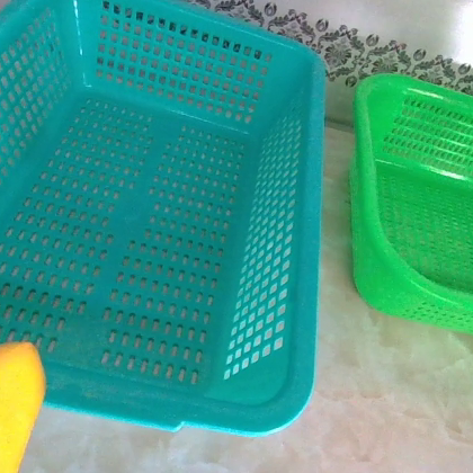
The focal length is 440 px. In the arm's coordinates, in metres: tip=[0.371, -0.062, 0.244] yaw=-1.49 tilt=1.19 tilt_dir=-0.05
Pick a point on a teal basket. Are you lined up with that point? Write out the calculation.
Teal basket: at (289, 271)
Spot straight below the gripper: below the image
Offset right in the image: about 0.061 m
Offset up in the image: about 0.116 m
Image right, in the arm's axes = (cos(yaw), sin(yaw)) = (cos(-1.49), sin(-1.49)) = (0.081, -0.997)
Image up, in the arm's axes = (-sin(yaw), cos(yaw)) = (0.997, 0.081)
Move = offset right * image right + offset up * image up = 0.061 * (0.081, -0.997) + 0.116 * (0.997, 0.081) = (0.121, -0.051) m
Goal = tip + move = (0.371, -0.062) + (0.121, -0.051) = (0.492, -0.113) m
Length of the move = sqrt(0.121^2 + (-0.051)^2) = 0.131 m
Lined up (within 0.02 m)? 0.131 >= 0.02, so no
